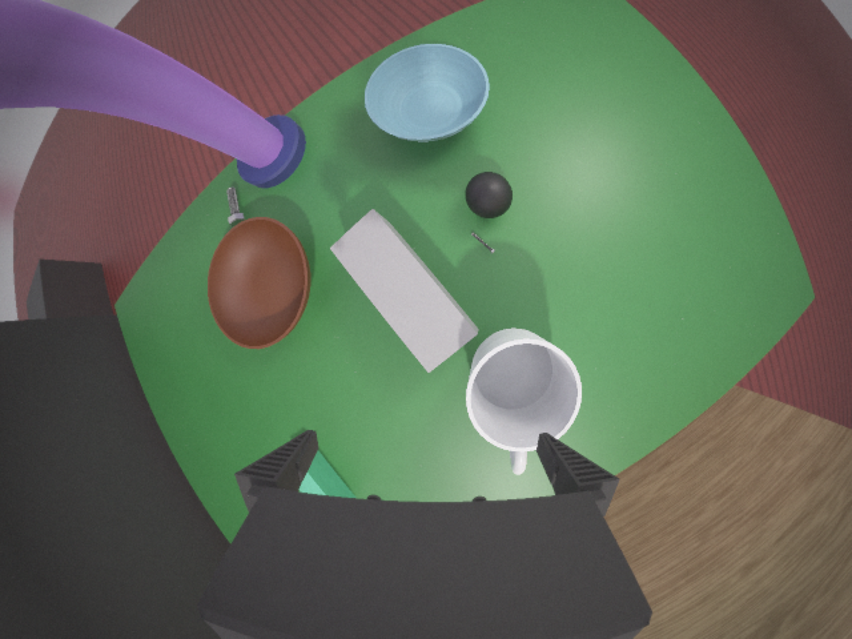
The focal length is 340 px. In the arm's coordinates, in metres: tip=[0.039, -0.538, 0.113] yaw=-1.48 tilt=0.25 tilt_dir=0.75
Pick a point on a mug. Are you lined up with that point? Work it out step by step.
Mug: pixel (521, 392)
Spot straight below the gripper: (457, 371)
Offset right in the picture ~ 0.062 m
Offset up in the picture ~ -0.018 m
Picture right, in the arm's axes = (cos(yaw), sin(yaw)) = (cos(-1.48), sin(-1.48)) = (0.091, -0.996)
Picture up, in the arm's axes = (-sin(yaw), cos(yaw)) = (0.996, 0.091)
Move = offset right * picture right + offset up * picture up = 0.062 * (0.091, -0.996) + (-0.018) * (0.996, 0.091) = (-0.012, -0.063) m
New position = tip + move = (0.039, -0.538) + (-0.012, -0.063) = (0.027, -0.601) m
Length of the move = sqrt((-0.012)**2 + (-0.063)**2) = 0.064 m
Lined up (within 0.02 m)? 0.064 >= 0.02, so no
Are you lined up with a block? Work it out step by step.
Block: pixel (404, 290)
Spot straight below the gripper: (457, 371)
Offset right in the picture ~ -0.039 m
Offset up in the picture ~ 0.074 m
Picture right, in the arm's axes = (cos(yaw), sin(yaw)) = (cos(-1.48), sin(-1.48)) = (0.091, -0.996)
Picture up, in the arm's axes = (-sin(yaw), cos(yaw)) = (0.996, 0.091)
Move = offset right * picture right + offset up * picture up = -0.039 * (0.091, -0.996) + 0.074 * (0.996, 0.091) = (0.070, 0.046) m
New position = tip + move = (0.039, -0.538) + (0.070, 0.046) = (0.109, -0.492) m
Length of the move = sqrt(0.070**2 + 0.046**2) = 0.084 m
Lined up (within 0.02 m)? 0.084 >= 0.02, so no
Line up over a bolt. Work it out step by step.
Bolt: pixel (234, 208)
Spot straight below the gripper: (457, 371)
Offset right in the picture ~ -0.256 m
Offset up in the picture ~ 0.176 m
Picture right, in the arm's axes = (cos(yaw), sin(yaw)) = (cos(-1.48), sin(-1.48)) = (0.091, -0.996)
Picture up, in the arm's axes = (-sin(yaw), cos(yaw)) = (0.996, 0.091)
Move = offset right * picture right + offset up * picture up = -0.256 * (0.091, -0.996) + 0.176 * (0.996, 0.091) = (0.152, 0.271) m
New position = tip + move = (0.039, -0.538) + (0.152, 0.271) = (0.191, -0.267) m
Length of the move = sqrt(0.152**2 + 0.271**2) = 0.311 m
Lined up already (within 0.02 m)? 0.311 >= 0.02, so no
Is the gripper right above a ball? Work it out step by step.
Ball: pixel (489, 195)
Spot straight below the gripper: (457, 371)
Offset right in the picture ~ 0.029 m
Offset up in the picture ~ 0.155 m
Picture right, in the arm's axes = (cos(yaw), sin(yaw)) = (cos(-1.48), sin(-1.48)) = (0.091, -0.996)
Picture up, in the arm's axes = (-sin(yaw), cos(yaw)) = (0.996, 0.091)
Move = offset right * picture right + offset up * picture up = 0.029 * (0.091, -0.996) + 0.155 * (0.996, 0.091) = (0.157, -0.015) m
New position = tip + move = (0.039, -0.538) + (0.157, -0.015) = (0.196, -0.553) m
Length of the move = sqrt(0.157**2 + (-0.015)**2) = 0.158 m
Lined up (within 0.02 m)? 0.158 >= 0.02, so no
